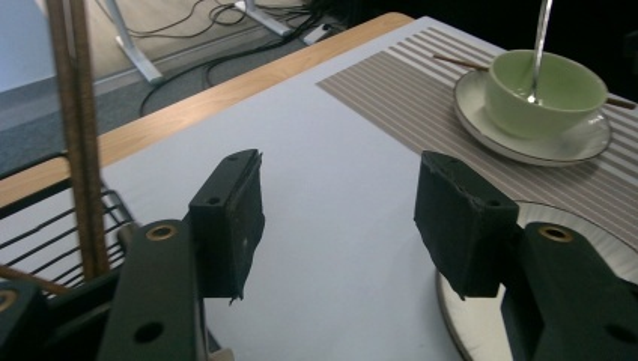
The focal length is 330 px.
Report the depth value at pixel <419, 330>. Measure in metres. Digits only.
0.260

How much deeper does pixel <220, 29> sit in the image than pixel <82, 86>? Measure in metres. Digits only.
1.720

How far off is pixel <364, 339> from whoever took this picture? Measure in metres. Digits only.
0.254

checking depth order, pixel <158, 89> or pixel <23, 158> nearer the camera?
pixel <23, 158>

